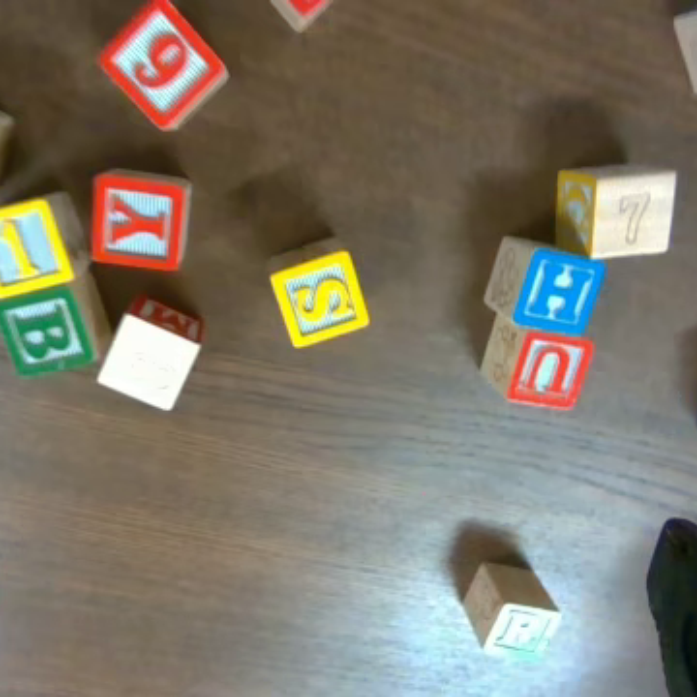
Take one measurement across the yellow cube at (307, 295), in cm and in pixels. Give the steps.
True size ≈ 3.1 cm
Opposite edges: (278, 305), (357, 279)
Apparent size = √((357 − 278)² + (305 − 279)²) = 83 px
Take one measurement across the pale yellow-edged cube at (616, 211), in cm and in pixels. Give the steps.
True size ≈ 3.3 cm
Opposite edges: (616, 167), (616, 256)
Apparent size = 256 − 167 = 89 px
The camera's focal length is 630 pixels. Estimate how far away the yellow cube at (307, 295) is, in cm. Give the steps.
Distance from the camera = focal length × true size / apparent size = 630 × 3.1 / 83 = 23.5 cm
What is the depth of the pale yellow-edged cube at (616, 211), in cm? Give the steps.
Distance from the camera = focal length × true size / apparent size = 630 × 3.3 / 89 = 23.4 cm
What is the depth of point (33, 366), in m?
0.234
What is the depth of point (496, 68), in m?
0.241
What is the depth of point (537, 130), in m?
0.249
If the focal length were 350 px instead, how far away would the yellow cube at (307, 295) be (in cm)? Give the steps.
Distance from the camera = focal length × true size / apparent size = 350 × 3.1 / 83 = 13.1 cm
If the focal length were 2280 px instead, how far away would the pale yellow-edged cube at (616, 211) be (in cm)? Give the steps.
Distance from the camera = focal length × true size / apparent size = 2280 × 3.3 / 89 = 84.5 cm
